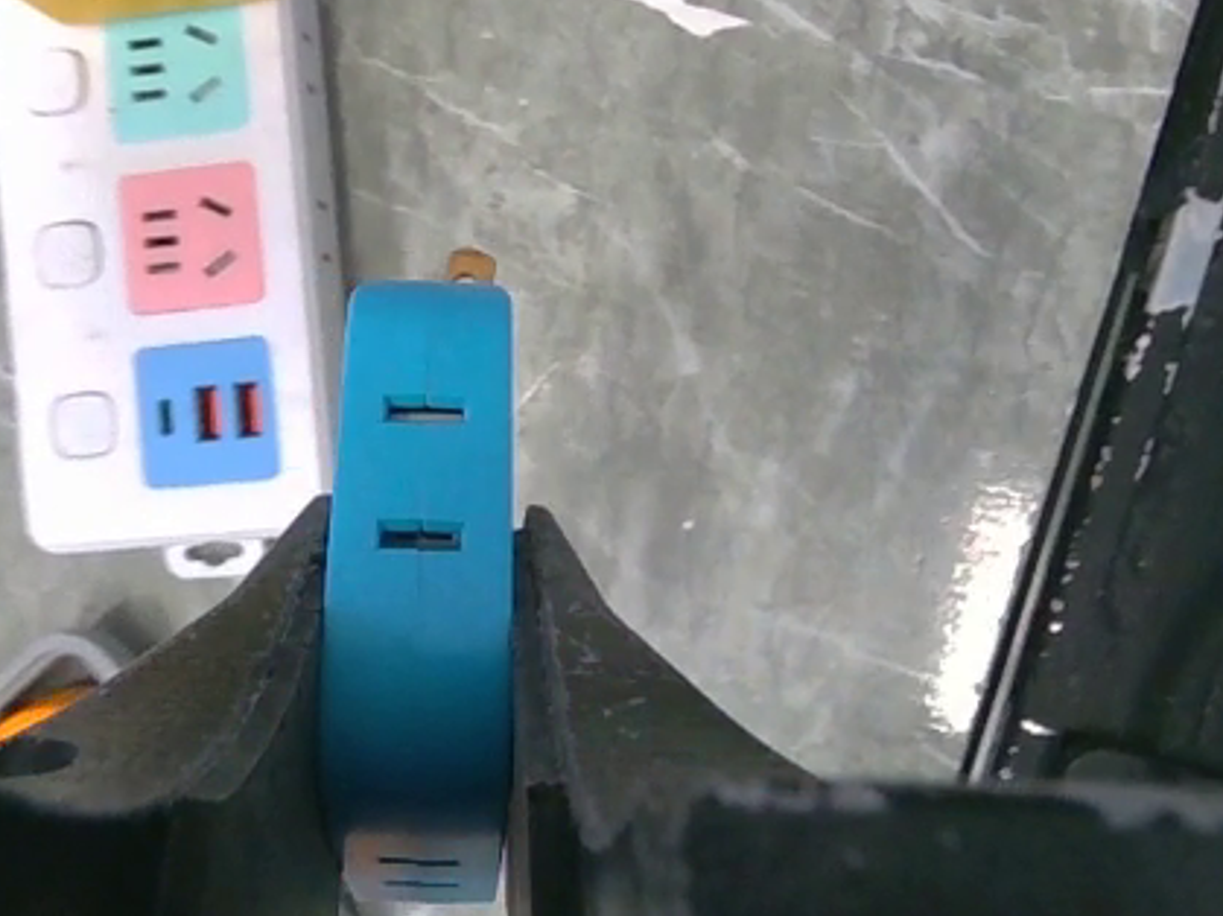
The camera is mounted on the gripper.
**Question:** Suppose the arm on whichever side of the frame is closer handles the socket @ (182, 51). Is that the right-side arm?
**Answer:** no

**Question:** Suppose the picture is rotated 270 degrees counterclockwise. Is the socket then in the top or bottom half?
**Answer:** top

